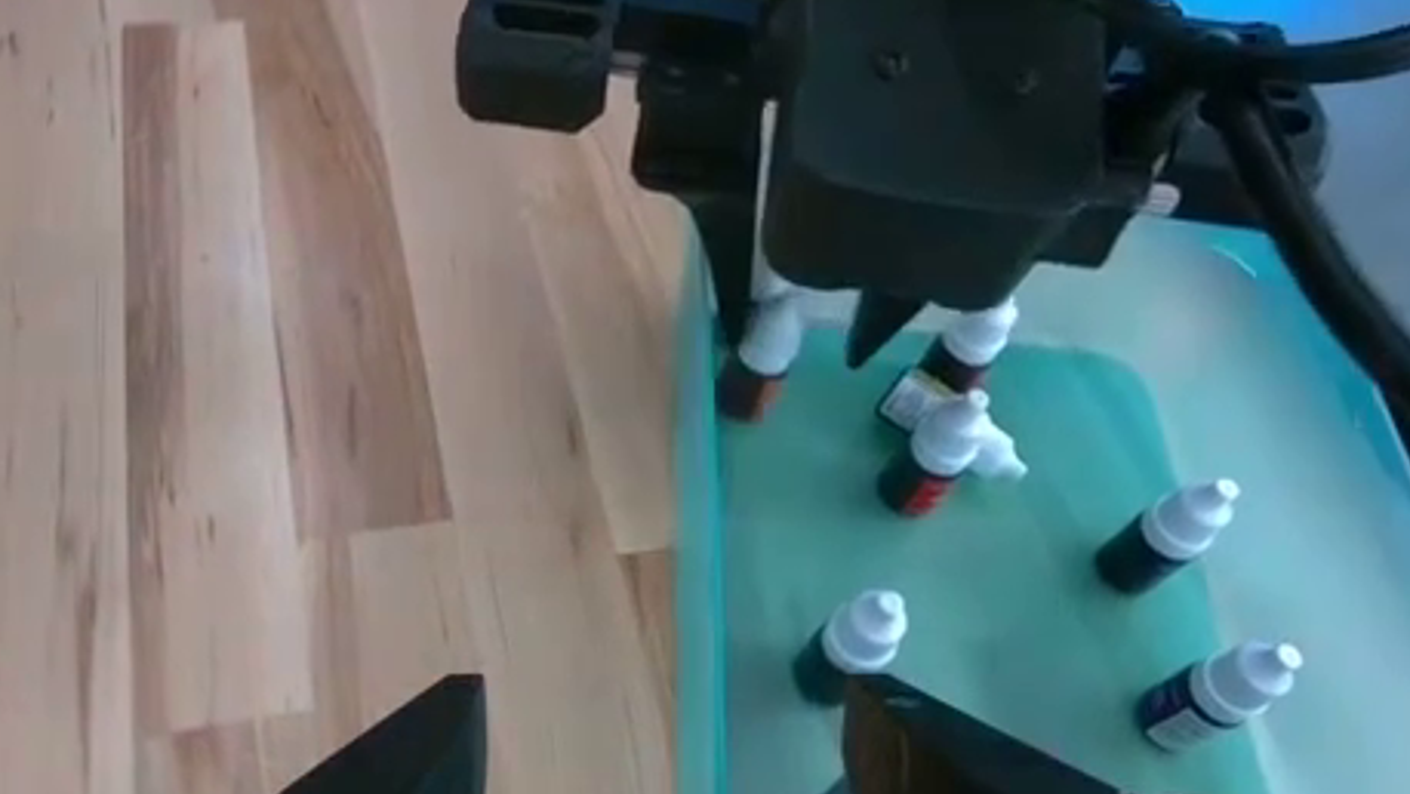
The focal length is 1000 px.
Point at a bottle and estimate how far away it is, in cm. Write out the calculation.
Position in the image: (1171, 533)
Endpoints: (1102, 579), (1235, 490)
Span in the image = √((1235 − 1102)² + (579 − 490)²) = 160 px
True span ≈ 4.4 cm
Distance = focal length × true span / span in the image = 1000 × 4.4 / 160 = 27.5 cm
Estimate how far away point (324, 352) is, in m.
0.31
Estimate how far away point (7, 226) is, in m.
0.32
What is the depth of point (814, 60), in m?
0.16
